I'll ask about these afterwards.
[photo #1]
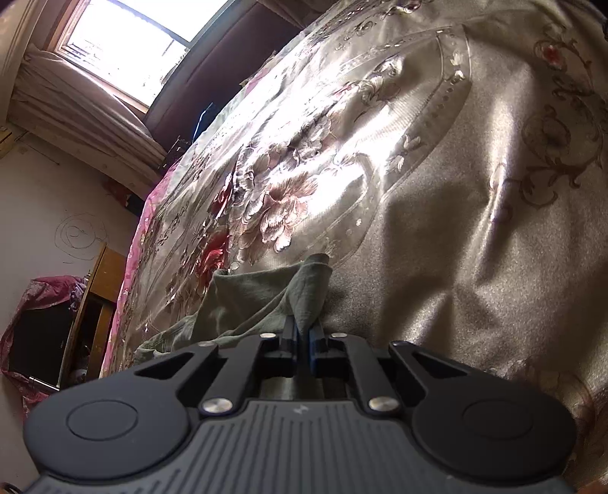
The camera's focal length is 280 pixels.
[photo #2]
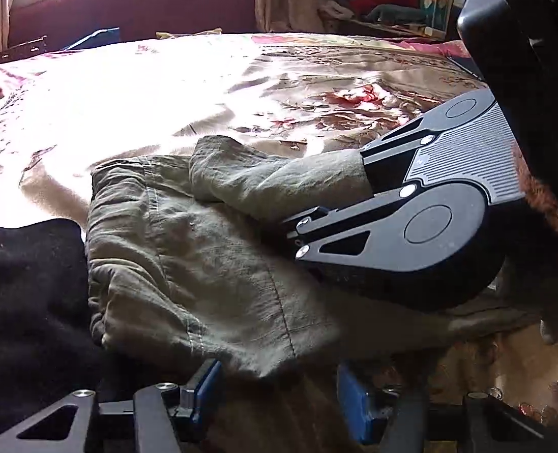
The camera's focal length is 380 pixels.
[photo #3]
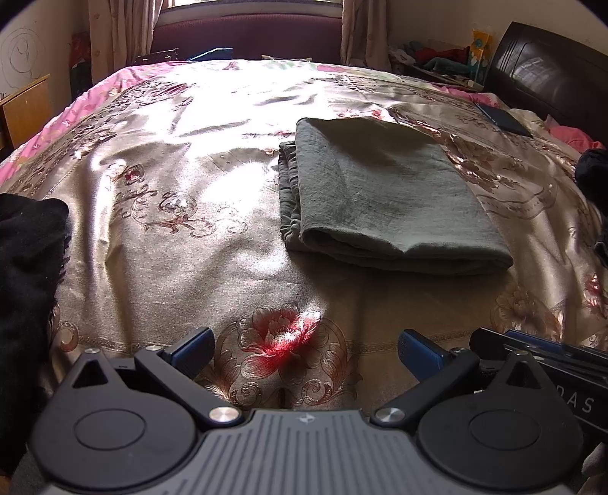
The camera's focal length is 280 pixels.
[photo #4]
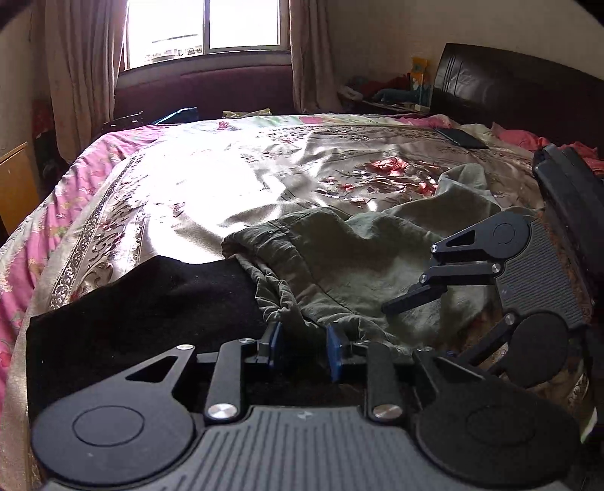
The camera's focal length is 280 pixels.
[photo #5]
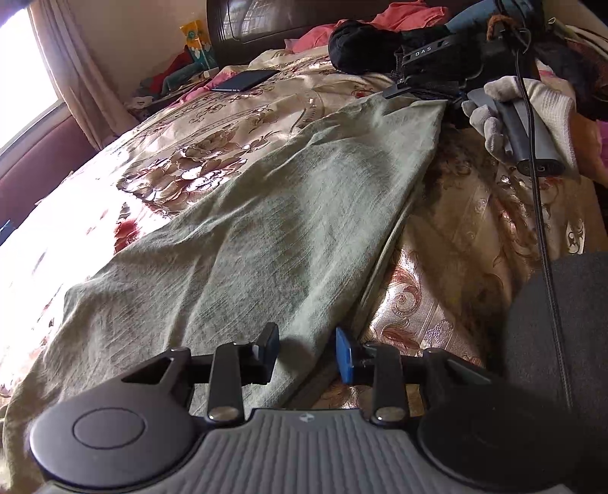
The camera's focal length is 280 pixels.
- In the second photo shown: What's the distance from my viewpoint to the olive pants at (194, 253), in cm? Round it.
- approximately 20 centimetres
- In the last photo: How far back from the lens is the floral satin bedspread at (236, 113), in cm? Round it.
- approximately 52 centimetres
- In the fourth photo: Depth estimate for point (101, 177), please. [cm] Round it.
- approximately 60 centimetres
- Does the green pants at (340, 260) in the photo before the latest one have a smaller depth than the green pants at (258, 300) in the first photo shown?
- no
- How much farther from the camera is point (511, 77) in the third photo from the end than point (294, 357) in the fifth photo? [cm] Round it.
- 81 centimetres
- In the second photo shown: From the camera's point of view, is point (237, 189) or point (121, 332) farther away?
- point (237, 189)
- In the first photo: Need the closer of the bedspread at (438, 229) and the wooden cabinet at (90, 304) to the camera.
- the bedspread
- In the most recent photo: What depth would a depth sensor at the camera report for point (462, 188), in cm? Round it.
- approximately 22 centimetres
